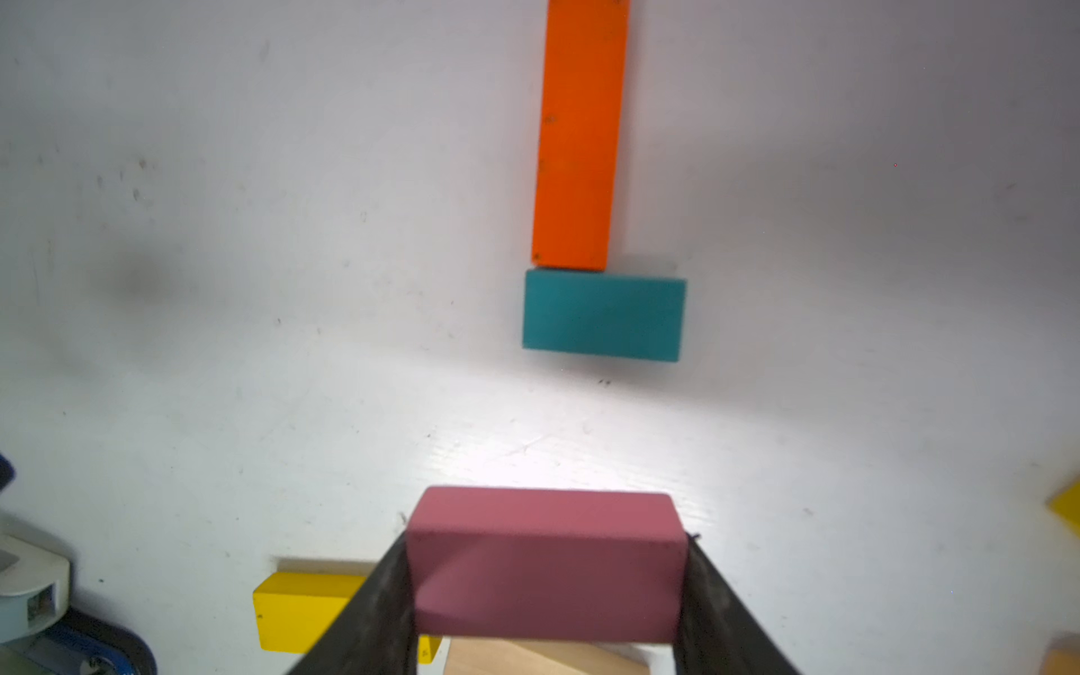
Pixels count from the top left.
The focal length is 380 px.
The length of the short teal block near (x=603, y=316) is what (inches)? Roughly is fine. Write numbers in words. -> Two inches.
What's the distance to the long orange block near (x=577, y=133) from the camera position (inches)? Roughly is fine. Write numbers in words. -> Five inches.
